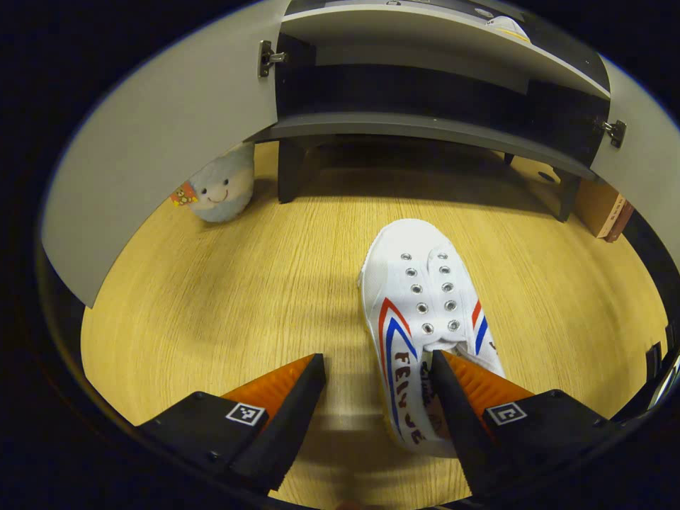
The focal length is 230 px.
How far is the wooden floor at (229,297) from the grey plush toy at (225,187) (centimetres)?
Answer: approx. 16.6 cm
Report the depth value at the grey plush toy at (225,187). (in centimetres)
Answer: approx. 27.3 cm
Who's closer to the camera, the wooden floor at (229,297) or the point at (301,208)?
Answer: the wooden floor at (229,297)
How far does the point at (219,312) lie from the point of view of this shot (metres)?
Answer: approx. 0.217 m
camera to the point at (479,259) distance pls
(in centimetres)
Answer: approx. 24.4 cm
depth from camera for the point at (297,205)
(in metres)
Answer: approx. 0.336 m
